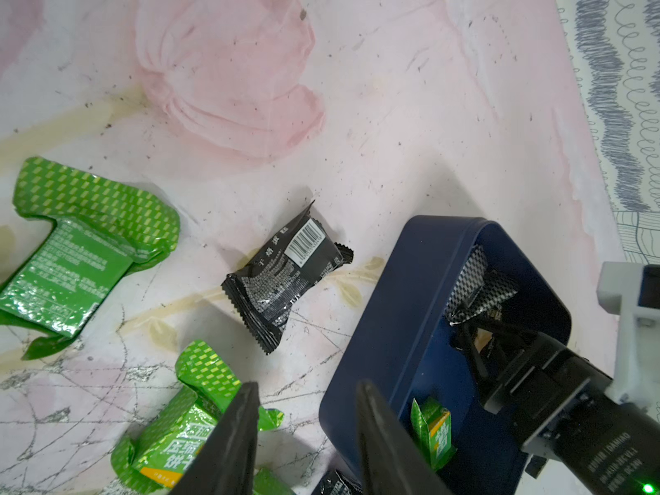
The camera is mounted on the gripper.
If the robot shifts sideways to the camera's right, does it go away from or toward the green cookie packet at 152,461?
away from
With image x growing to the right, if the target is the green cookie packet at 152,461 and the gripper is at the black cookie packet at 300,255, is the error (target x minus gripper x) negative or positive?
negative
